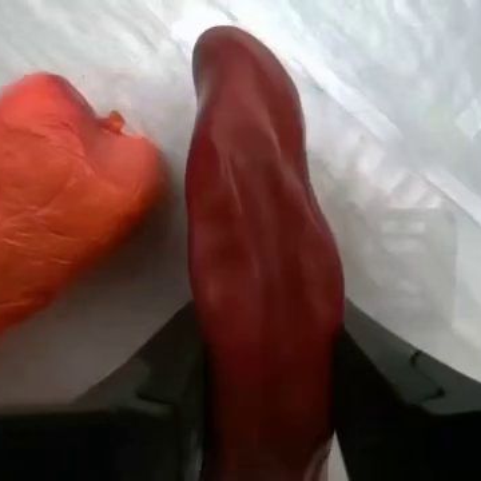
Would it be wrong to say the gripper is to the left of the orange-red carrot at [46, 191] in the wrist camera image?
Yes.

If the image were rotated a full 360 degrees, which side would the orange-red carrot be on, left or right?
Left.

